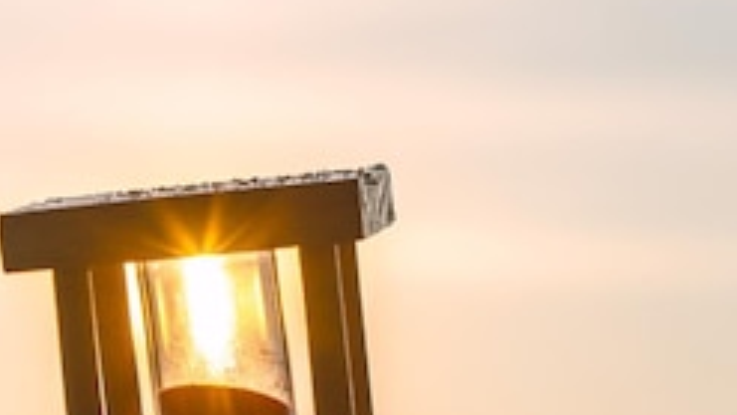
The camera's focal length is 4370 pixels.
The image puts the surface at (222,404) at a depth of 0.607 metres.
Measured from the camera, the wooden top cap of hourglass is 0.590 metres away.
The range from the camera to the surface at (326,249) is 0.592 metres.
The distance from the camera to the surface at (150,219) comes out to 0.592 metres.
